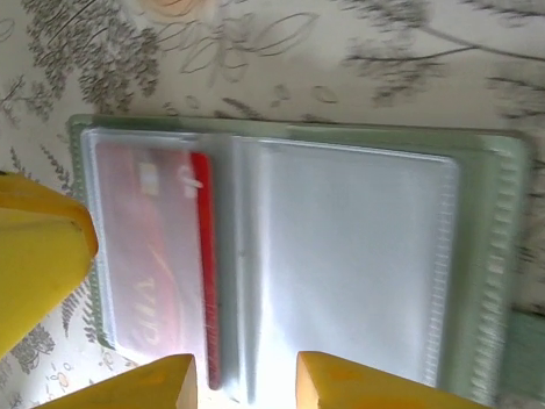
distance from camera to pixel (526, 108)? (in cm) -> 9.9 cm
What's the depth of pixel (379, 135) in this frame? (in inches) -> 4.6 in
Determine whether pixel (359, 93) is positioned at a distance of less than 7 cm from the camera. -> no
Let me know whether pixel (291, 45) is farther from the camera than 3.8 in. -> yes
